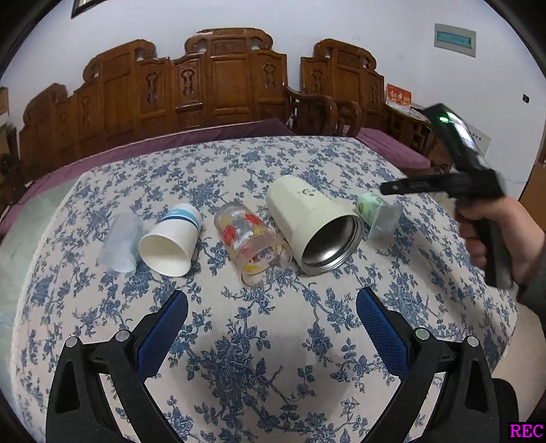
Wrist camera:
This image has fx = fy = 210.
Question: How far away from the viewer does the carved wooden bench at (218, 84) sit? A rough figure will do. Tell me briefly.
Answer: 38 inches.

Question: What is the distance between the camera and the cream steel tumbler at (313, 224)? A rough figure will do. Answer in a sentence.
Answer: I'd estimate 8 inches.

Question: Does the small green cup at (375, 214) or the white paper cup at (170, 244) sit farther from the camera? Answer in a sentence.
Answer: The small green cup is the more distant one.

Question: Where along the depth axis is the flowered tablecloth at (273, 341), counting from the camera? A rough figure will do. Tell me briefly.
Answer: Close to 8 inches.

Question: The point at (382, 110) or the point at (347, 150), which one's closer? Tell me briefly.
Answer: The point at (347, 150), I think.

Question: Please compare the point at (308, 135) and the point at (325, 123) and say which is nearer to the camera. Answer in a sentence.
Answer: The point at (325, 123) is nearer.

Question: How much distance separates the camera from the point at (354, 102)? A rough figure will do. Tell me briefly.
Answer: 28 inches, roughly.

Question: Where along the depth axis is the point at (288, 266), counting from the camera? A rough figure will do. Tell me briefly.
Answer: About 11 inches.

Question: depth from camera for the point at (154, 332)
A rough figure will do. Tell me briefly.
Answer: 3 inches from the camera.

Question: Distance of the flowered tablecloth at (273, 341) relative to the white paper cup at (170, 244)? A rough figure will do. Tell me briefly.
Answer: Looks like 6 inches.

